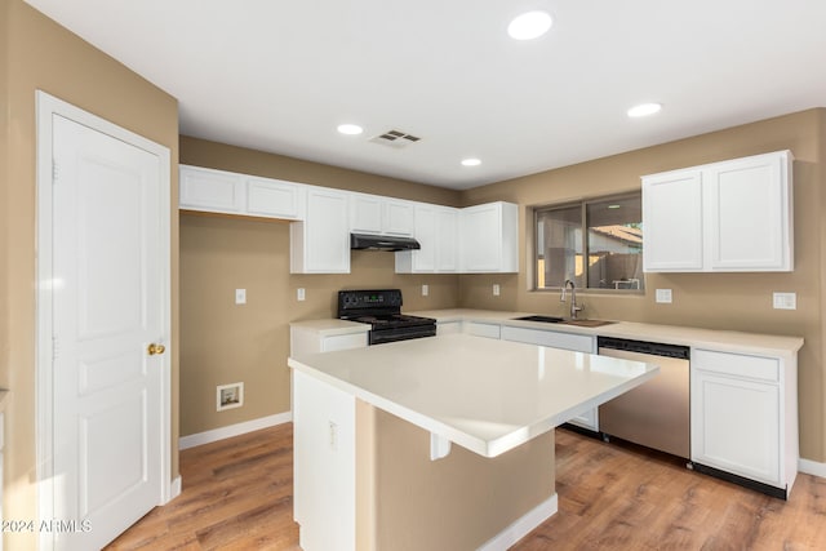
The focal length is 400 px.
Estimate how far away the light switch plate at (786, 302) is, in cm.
271.9
